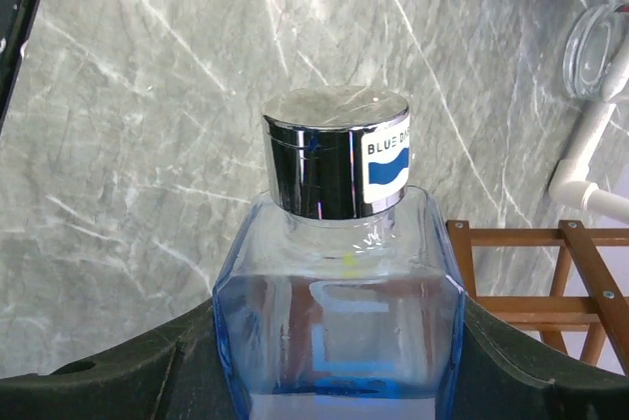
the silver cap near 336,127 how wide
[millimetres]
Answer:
~33 millimetres
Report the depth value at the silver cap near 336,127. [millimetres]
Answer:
~92 millimetres
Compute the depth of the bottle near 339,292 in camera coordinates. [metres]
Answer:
~0.099 metres
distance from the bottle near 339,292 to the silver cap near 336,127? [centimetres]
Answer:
~3.7 centimetres
